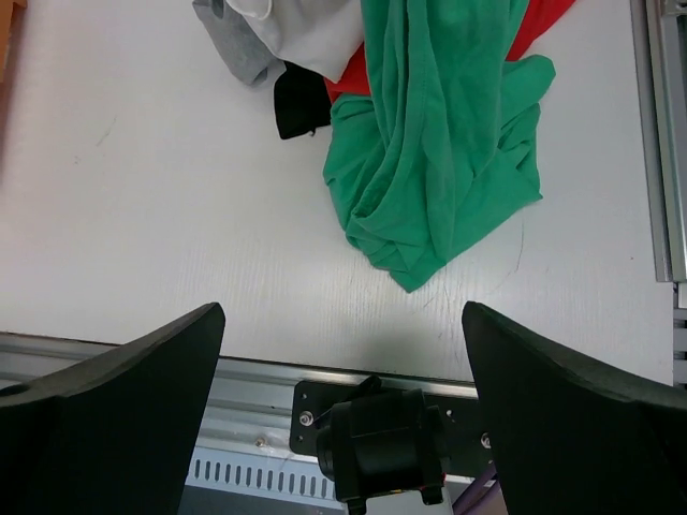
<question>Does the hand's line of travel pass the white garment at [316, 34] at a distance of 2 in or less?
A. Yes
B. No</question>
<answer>A.</answer>
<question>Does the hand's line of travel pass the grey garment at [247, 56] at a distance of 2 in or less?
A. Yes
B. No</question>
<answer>B.</answer>
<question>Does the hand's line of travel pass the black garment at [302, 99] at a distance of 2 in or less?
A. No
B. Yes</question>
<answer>A.</answer>
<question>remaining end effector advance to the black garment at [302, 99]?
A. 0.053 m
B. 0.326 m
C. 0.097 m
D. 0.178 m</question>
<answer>B.</answer>
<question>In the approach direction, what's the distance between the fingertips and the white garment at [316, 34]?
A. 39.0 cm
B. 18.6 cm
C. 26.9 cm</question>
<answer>C.</answer>
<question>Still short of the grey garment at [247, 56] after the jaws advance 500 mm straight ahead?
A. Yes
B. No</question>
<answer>B.</answer>
